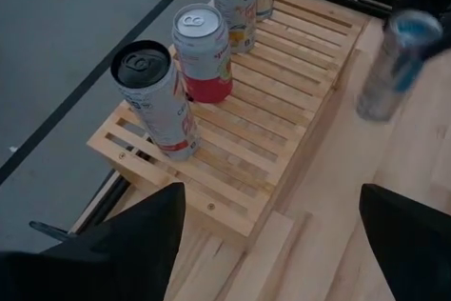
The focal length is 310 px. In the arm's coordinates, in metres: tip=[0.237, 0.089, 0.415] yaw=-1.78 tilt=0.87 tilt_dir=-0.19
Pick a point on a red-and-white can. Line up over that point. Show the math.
Red-and-white can: at (200, 26)
Going straight down, the gripper lands at: (261, 296)
Offset right in the picture ≈ -0.067 m
Offset up in the picture ≈ 0.248 m
Picture right, in the arm's axes = (cos(yaw), sin(yaw)) = (cos(-1.78), sin(-1.78)) = (-0.208, -0.978)
Picture up, in the arm's axes = (-sin(yaw), cos(yaw)) = (0.978, -0.208)
Move = offset right × picture right + offset up × picture up = -0.067 × (-0.208, -0.978) + 0.248 × (0.978, -0.208) = (0.256, 0.014) m
Goal = tip + move = (0.237, 0.089) + (0.256, 0.014) = (0.493, 0.103) m
Length of the move = √(0.256² + 0.014²) = 0.256 m
Lined up before moving (within 0.02 m)? 0.256 ≥ 0.02, so no
